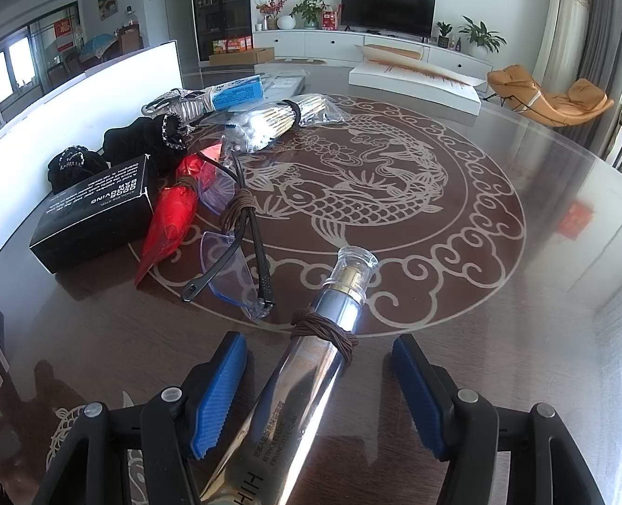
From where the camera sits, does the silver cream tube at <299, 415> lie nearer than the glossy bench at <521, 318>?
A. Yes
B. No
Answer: A
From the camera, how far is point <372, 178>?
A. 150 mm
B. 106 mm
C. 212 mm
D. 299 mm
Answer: C
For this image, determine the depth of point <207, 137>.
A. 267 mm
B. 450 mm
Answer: A
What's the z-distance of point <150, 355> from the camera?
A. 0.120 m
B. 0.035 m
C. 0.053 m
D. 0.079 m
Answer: A
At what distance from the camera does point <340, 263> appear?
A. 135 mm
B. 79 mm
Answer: A
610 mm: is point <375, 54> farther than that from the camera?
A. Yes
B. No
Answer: B
